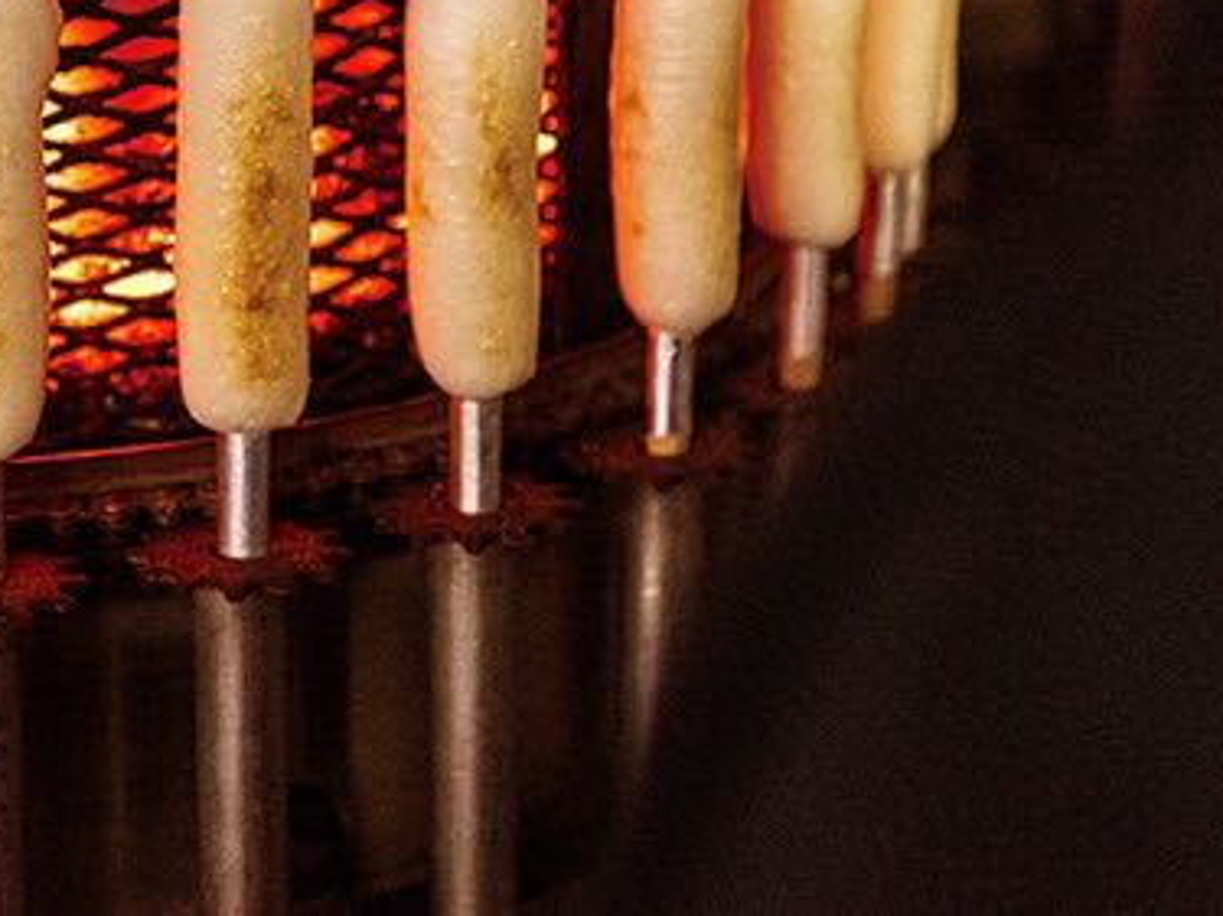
Query: At what distance from the camera does point <308, 686> appear?
Result: 127 cm
Query: Distance of the metal rod located at <650, 614> from the lens?
Result: 130 cm
Query: I want the one farther from the camera, point <282, 135> or point <947, 663>.
Result: Point <282, 135>
Query: What distance is point <92, 109> from the camera at?
Result: 124 cm
